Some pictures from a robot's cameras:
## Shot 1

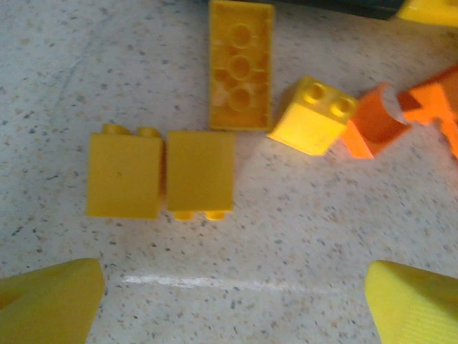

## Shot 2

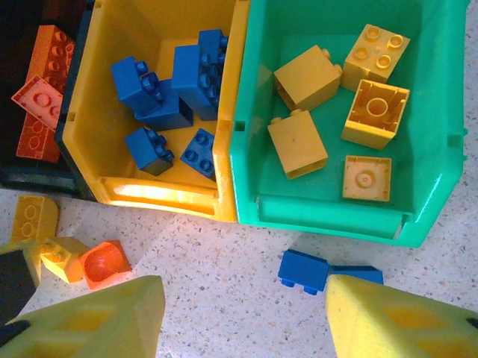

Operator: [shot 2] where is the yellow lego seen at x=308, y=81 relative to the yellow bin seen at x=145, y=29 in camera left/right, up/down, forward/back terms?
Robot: right 0.135 metres, down 0.063 metres, back 0.047 metres
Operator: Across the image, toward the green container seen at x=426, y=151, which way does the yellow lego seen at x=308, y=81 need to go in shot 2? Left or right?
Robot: right
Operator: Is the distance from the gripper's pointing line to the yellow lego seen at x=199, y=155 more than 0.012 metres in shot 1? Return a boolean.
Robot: true
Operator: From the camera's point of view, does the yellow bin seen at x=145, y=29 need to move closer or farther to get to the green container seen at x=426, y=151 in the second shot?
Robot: closer
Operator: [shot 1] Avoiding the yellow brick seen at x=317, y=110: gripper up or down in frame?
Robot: down
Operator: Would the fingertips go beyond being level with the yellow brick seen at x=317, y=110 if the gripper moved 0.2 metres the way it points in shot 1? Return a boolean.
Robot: true
